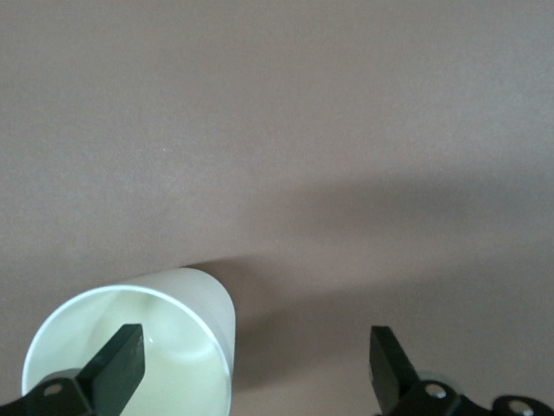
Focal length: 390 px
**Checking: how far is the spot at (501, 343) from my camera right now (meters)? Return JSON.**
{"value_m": 0.218}

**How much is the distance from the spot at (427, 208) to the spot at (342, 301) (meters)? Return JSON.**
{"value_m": 0.071}

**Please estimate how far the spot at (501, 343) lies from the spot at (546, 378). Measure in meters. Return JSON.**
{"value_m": 0.033}

